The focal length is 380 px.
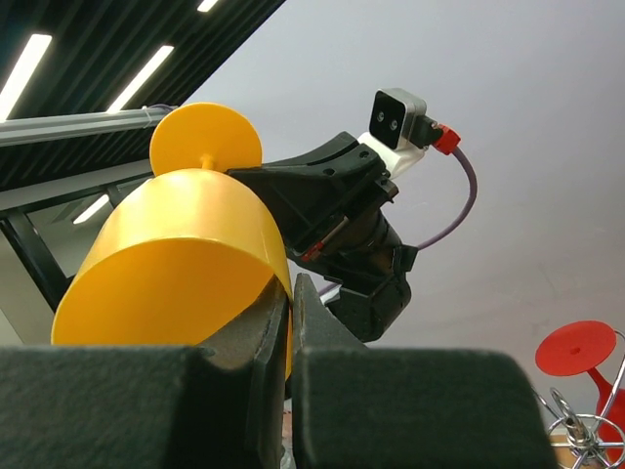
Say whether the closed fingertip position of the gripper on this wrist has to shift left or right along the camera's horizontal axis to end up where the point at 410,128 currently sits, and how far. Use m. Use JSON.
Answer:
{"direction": "right", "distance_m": 0.088}

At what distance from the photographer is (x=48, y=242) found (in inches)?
158.87

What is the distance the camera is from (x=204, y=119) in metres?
0.24

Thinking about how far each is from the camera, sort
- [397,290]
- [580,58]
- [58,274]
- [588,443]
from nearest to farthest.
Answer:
1. [588,443]
2. [397,290]
3. [580,58]
4. [58,274]

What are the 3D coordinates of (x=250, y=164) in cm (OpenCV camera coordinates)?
(-4.1, -4.7, 26.4)

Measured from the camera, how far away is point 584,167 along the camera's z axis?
58.7cm

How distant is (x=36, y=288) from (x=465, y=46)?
174.35 inches

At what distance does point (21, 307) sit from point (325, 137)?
4433mm

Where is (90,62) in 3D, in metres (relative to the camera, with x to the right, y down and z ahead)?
(-1.496, -1.159, 2.563)

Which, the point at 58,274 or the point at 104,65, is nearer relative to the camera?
the point at 104,65

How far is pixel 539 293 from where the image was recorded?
2.228ft

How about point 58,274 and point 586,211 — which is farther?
point 58,274

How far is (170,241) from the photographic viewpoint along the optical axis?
115mm

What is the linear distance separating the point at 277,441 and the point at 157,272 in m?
0.07

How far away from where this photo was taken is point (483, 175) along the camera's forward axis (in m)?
0.66

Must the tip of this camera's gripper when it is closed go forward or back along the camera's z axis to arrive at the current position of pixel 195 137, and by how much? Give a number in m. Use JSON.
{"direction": "forward", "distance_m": 0.097}

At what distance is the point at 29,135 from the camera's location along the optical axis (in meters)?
0.63

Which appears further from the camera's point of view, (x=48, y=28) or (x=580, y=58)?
(x=48, y=28)

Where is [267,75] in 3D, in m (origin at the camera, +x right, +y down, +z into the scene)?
(-0.089, -0.325, 0.787)

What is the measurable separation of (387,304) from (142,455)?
38.1cm

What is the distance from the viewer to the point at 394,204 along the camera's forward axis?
29.66 inches

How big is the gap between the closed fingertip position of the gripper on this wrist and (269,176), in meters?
0.13

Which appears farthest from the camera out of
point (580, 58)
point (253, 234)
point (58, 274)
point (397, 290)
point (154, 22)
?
point (58, 274)

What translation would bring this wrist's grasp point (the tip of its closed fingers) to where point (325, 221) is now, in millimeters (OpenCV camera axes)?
(19, -28, 151)

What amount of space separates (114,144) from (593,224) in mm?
4482

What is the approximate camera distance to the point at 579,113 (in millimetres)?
569

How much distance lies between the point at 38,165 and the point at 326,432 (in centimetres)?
454.8
